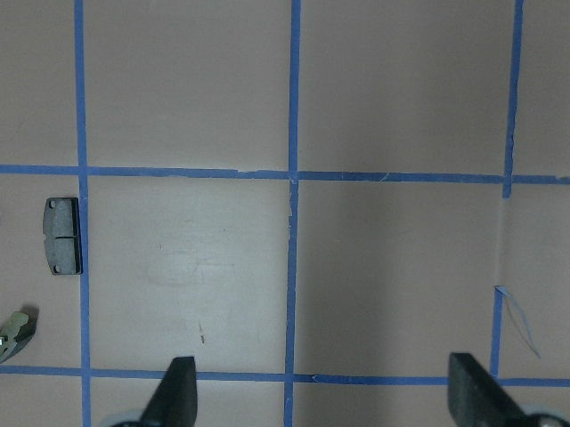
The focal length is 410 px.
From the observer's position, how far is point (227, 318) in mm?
483

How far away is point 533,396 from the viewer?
48.9 cm

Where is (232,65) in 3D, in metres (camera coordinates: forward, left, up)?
(0.457, 0.061, 0.166)

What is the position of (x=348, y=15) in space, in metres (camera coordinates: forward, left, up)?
(0.452, -0.067, 0.219)

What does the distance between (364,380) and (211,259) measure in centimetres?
23.0

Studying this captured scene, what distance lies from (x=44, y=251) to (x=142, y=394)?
20.3 cm

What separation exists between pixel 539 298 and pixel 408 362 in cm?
16.9

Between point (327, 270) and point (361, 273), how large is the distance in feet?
0.128

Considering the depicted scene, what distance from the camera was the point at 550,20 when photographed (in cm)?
45.1

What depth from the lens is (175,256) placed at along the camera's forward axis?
47.6cm

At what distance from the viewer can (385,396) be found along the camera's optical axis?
0.489 metres

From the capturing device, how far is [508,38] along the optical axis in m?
0.453

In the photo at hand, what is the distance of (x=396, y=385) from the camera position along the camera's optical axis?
488 millimetres

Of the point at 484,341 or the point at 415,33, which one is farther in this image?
the point at 484,341

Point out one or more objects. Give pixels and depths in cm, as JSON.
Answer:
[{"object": "shoe", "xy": [16, 325], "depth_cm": 46.2}]

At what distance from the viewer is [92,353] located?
0.487m
